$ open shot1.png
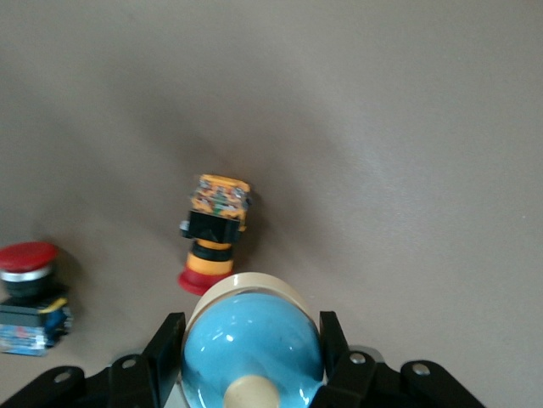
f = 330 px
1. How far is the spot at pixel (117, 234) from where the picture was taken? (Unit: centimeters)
Somewhere near 24.4 cm.
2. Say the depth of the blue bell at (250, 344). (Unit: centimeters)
Close to 11.9 cm.
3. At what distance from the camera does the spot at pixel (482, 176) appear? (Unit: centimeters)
Around 21.4 cm.
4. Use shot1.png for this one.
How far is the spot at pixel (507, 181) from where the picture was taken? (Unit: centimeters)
About 21.3 cm from the camera.
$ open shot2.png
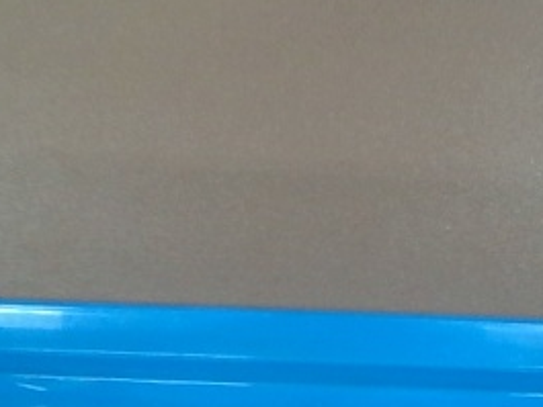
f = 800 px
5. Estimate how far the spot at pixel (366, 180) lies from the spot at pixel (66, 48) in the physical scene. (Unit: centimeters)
Close to 10.0 cm.
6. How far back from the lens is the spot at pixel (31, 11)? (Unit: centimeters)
That's 26.5 cm.
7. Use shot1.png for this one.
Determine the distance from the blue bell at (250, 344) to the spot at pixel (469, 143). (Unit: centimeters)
I get 18.6 cm.
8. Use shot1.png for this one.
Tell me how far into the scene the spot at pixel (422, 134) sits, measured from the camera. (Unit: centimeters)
Roughly 21.2 cm from the viewpoint.
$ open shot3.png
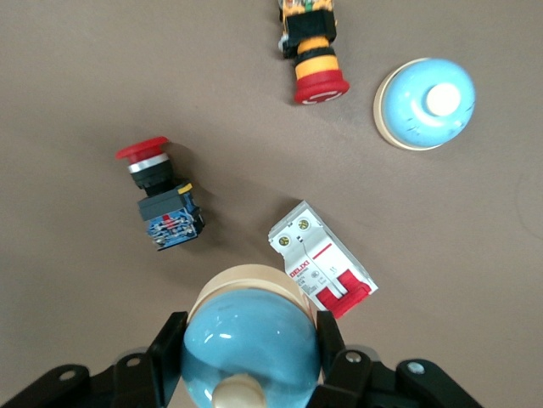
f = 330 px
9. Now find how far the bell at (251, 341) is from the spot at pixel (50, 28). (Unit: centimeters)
Looks like 26.5 cm.
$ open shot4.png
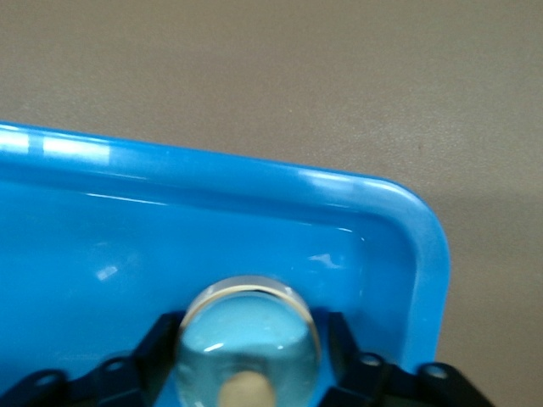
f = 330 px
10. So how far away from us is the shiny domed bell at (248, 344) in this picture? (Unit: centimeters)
Estimated at 12.3 cm.
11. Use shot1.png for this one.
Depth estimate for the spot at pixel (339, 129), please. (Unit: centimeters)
It's about 21.6 cm away.
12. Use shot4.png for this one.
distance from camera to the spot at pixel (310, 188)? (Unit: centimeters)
11.9 cm.
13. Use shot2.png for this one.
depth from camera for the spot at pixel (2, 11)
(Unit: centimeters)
I'd say 26.6 cm.
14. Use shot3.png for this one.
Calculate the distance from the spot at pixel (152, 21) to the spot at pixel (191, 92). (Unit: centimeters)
I get 5.6 cm.
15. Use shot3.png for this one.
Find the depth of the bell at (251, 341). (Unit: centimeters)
Roughly 12.2 cm from the viewpoint.
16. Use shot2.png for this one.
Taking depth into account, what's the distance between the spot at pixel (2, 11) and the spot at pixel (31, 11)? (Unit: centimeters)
roughly 0.9 cm
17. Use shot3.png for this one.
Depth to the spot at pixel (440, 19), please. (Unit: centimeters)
23.2 cm, roughly.
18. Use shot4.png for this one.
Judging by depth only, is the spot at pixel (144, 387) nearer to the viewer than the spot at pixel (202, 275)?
Yes.
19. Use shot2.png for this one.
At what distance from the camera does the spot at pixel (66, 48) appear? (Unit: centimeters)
Roughly 26.2 cm from the viewpoint.
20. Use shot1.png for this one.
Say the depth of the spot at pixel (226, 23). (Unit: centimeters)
21.0 cm.
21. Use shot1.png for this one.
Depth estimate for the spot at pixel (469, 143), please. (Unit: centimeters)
The spot at pixel (469, 143) sits about 21.1 cm away.
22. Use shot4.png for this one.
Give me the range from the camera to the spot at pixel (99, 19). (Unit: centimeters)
Its depth is about 14.4 cm.
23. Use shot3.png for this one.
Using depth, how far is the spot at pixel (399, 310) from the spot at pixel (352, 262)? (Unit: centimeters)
Around 10.5 cm.
